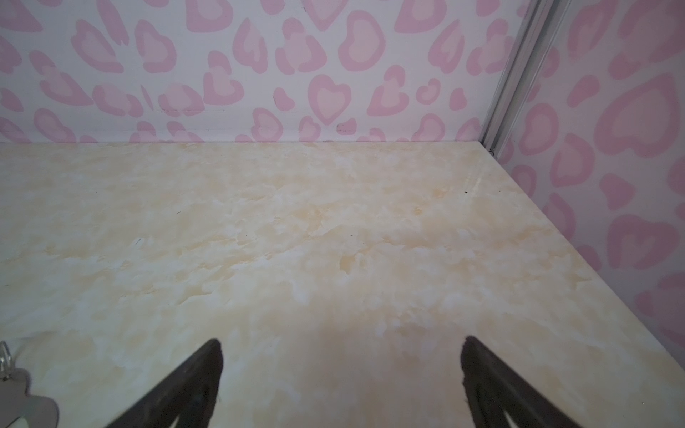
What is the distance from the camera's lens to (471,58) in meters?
0.37

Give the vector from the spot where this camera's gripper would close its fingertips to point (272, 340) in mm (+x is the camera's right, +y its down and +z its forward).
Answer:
(-52, 40, 91)

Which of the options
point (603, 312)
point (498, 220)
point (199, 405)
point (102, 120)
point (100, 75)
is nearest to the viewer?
point (199, 405)

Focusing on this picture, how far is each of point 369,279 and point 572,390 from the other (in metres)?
0.16

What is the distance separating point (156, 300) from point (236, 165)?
206 millimetres

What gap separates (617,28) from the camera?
26.4cm

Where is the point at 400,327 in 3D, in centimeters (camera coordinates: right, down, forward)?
(4.8, 8.5, 19.3)

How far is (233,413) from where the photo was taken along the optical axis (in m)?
0.15

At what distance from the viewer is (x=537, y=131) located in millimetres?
366

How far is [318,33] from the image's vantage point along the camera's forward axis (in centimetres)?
35.2

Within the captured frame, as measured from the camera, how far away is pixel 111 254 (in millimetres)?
243

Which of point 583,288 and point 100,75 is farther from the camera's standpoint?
point 100,75

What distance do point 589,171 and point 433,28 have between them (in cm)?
27.2

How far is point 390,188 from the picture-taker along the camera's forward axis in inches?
12.76

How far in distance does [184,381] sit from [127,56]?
48.7 centimetres

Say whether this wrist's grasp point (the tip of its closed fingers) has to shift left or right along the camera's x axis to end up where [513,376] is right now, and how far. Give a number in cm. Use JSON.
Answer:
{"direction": "right", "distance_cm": 5.3}

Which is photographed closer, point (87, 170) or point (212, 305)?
point (212, 305)

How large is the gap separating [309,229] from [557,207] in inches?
13.62

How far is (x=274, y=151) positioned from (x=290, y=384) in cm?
31.7

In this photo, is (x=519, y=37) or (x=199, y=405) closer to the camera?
(x=199, y=405)

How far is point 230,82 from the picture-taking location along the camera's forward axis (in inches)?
15.36

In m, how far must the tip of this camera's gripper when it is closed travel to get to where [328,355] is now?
0.10

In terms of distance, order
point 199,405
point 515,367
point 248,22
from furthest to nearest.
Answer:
1. point 248,22
2. point 515,367
3. point 199,405

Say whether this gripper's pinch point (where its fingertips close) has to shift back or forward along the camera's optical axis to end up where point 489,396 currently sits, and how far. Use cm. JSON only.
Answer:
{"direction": "back", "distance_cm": 1.8}

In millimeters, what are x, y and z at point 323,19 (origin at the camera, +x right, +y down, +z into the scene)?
(-25, -261, 343)

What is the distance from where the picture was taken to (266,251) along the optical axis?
0.25 m

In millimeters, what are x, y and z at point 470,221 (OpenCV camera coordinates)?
(151, 8, 280)
